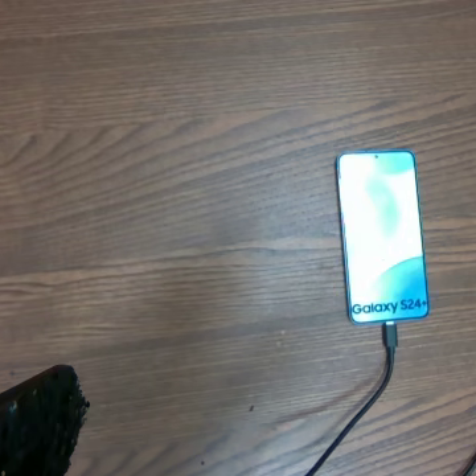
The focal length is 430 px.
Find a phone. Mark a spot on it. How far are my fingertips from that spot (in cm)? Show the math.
Where the fingertips would meet: at (287, 390), depth ≈ 9.5 cm
Phone: at (377, 173), depth ≈ 40.1 cm
Forward = object depth - fingertip depth = 40.1 - 9.5 = 30.6 cm
Right of the fingertips ≈ 8.1 cm
Down from the fingertips ≈ -9.4 cm
Distance = √(forward² + right² + down²) = √(30.6² + 8.1² + (-9.4)²) = 33.0 cm
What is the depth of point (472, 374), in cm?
40.5
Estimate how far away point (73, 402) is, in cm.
9.3
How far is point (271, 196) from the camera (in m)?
0.397
